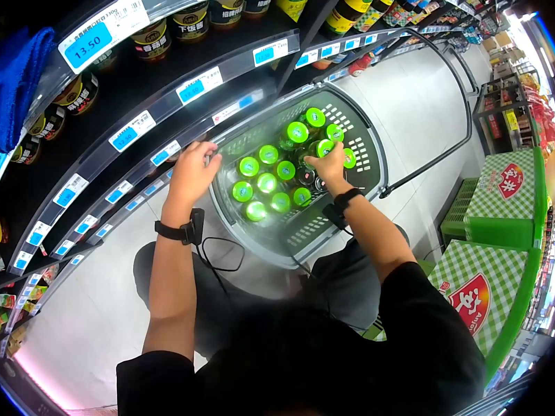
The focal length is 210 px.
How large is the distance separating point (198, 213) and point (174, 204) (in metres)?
0.066

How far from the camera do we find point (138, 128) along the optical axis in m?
0.268

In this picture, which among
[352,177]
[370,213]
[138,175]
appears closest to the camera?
[370,213]

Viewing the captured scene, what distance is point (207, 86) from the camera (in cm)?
30.0

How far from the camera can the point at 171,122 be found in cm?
34.6

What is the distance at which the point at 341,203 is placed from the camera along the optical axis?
18.32 inches

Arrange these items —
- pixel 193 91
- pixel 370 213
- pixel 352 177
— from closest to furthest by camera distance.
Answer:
pixel 193 91 → pixel 370 213 → pixel 352 177

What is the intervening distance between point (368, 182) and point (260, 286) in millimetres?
597

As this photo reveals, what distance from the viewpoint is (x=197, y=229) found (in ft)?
1.282

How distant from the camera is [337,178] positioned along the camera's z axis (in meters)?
0.482

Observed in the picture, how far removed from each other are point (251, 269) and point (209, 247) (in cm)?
20.0

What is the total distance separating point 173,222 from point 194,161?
0.111 metres

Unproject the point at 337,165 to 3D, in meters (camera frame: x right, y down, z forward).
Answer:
(0.148, -0.104, 0.502)

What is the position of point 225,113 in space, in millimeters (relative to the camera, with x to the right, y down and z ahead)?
(-133, -242, 497)

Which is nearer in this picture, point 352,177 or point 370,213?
point 370,213

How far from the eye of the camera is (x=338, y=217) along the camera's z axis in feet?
1.603

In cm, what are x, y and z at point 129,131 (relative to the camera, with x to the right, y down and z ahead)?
(-23.2, -11.8, 25.9)

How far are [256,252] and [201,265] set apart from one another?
0.131 m

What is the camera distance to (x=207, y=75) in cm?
28.0

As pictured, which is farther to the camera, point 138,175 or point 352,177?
point 352,177

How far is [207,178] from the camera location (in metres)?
0.359

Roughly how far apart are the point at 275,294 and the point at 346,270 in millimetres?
410
